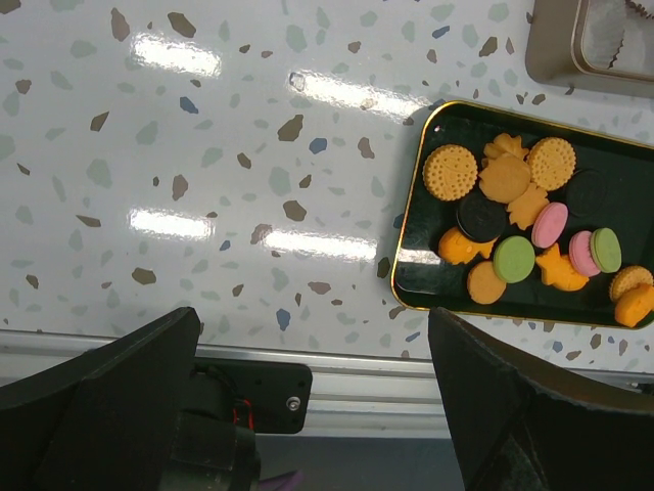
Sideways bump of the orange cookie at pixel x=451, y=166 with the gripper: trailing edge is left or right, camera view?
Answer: left
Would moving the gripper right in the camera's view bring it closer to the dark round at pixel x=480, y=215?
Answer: yes
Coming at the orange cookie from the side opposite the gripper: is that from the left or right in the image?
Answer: right
